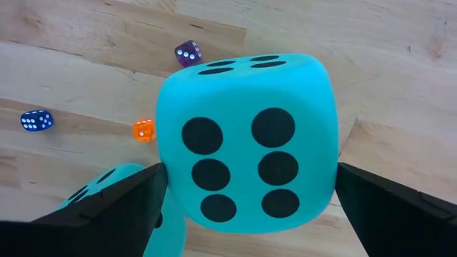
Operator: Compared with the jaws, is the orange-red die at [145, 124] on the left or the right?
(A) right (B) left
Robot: B
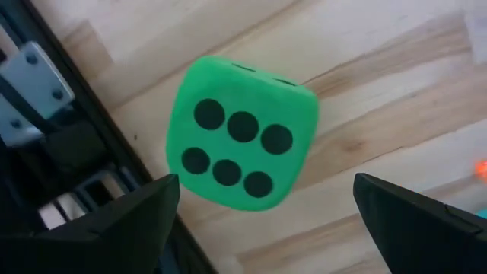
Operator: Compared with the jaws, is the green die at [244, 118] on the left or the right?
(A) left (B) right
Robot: A
